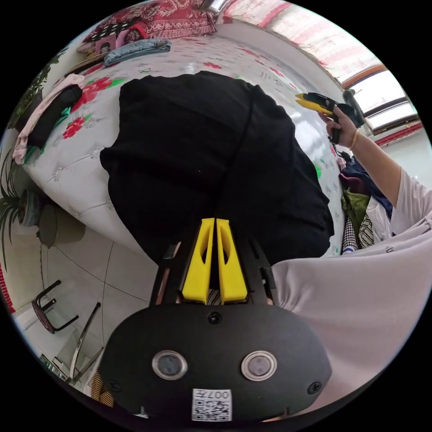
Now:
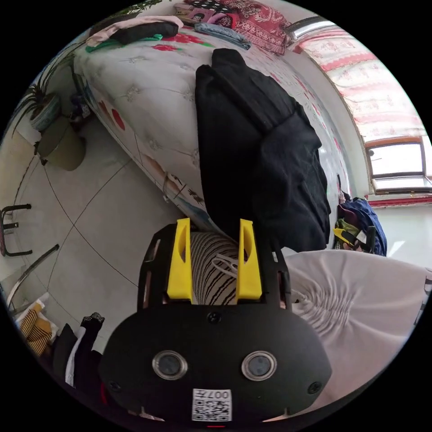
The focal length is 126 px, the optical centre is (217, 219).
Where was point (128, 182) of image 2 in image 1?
hidden
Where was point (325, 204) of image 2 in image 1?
[319, 198]
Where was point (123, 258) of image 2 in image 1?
hidden
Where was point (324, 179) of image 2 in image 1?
[311, 168]
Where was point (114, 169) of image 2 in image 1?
hidden
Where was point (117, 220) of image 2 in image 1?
[138, 263]
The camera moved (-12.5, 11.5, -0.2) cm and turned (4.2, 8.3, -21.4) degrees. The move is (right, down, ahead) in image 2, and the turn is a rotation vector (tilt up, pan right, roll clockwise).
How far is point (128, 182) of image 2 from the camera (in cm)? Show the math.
Same point in image 1: hidden, so can't triangulate
Depth by eye ≈ 72.0 cm
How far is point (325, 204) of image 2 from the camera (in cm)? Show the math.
Same point in image 1: (319, 198)
Lens distortion: too large to triangulate
Depth by eye ≈ 34.5 cm
